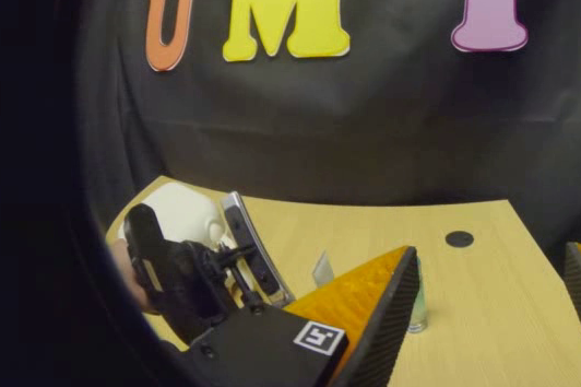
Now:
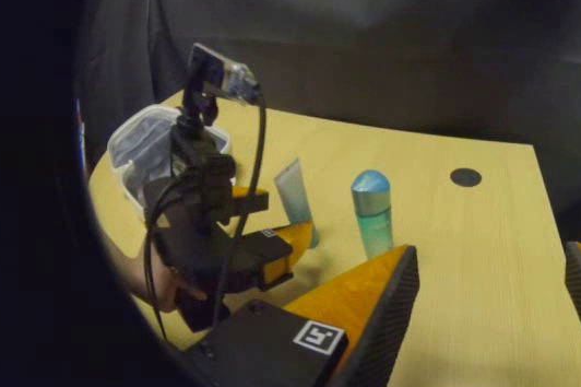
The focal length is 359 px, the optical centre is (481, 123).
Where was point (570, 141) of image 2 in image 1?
[540, 189]
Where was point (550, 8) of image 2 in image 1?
[508, 76]
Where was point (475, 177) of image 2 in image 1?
[468, 237]
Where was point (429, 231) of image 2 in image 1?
[453, 292]
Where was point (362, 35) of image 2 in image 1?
[339, 120]
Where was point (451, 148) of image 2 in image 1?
[438, 214]
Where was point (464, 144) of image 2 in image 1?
[450, 210]
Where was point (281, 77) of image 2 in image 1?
[259, 166]
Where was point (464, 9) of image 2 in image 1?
[432, 87]
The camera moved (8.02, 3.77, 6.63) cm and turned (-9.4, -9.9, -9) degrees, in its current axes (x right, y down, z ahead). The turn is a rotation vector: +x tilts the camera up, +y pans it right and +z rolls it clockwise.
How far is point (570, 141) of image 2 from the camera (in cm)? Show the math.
In image 1: (540, 189)
Lens distortion: too large to triangulate
Estimated depth ≈ 80.0 cm
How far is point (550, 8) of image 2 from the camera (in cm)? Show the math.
In image 1: (508, 76)
Lens distortion: too large to triangulate
Estimated depth ≈ 65.7 cm
